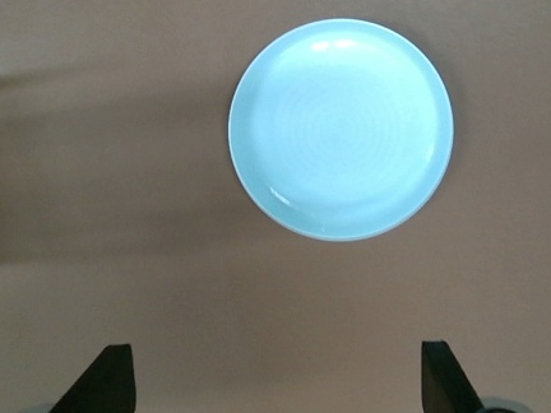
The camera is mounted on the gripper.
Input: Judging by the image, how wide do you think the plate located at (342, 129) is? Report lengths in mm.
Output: Roughly 187 mm
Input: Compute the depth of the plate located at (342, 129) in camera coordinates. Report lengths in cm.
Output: Roughly 42 cm
